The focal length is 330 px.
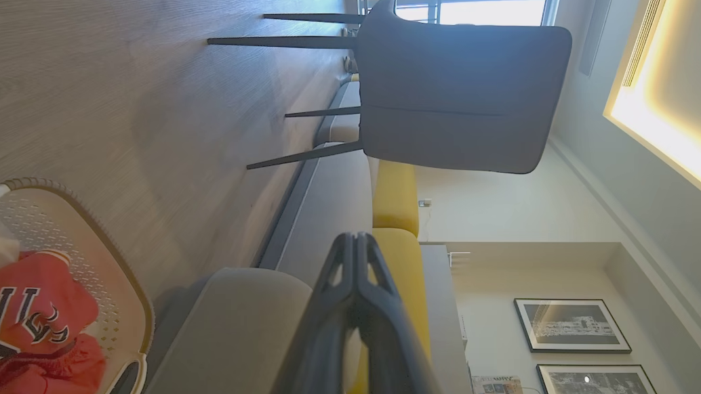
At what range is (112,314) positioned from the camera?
459mm

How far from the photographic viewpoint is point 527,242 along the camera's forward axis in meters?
2.436

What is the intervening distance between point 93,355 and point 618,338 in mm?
2779

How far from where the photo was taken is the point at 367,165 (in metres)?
1.735

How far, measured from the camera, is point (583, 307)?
225.8 cm

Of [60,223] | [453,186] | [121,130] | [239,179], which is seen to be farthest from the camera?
[453,186]

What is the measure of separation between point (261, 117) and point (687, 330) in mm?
2590

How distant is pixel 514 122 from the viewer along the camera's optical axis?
84.2cm

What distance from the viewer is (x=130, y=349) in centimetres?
45.3

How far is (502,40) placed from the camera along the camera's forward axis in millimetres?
767

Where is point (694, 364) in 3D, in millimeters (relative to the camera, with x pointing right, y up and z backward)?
(1948, -952, -1674)

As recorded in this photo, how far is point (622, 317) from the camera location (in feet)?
7.158

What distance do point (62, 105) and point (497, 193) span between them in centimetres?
302.7

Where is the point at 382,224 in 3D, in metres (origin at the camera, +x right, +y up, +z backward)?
(0.212, -0.184, -2.205)

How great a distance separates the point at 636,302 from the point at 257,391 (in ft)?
9.031

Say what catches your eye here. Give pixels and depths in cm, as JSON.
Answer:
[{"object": "basket", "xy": [127, 293], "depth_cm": 45.4}]

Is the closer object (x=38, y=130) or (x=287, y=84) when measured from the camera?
(x=38, y=130)
